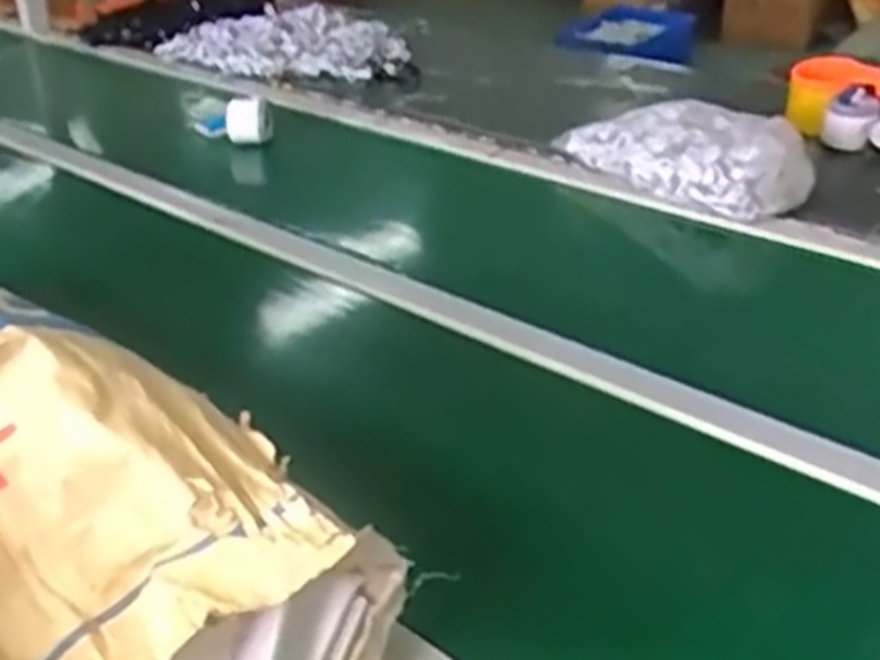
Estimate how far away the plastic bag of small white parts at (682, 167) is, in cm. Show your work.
Opposite edges: (552, 141), (811, 192)
Physical span ≈ 29.7 cm
Span in the image = √((811 − 552)² + (192 − 141)²) = 264 px
Focal length ≈ 1080 px
Depth = focal length × physical span ÷ span in the image = 1080 × 29.7 ÷ 264 = 121.5 cm
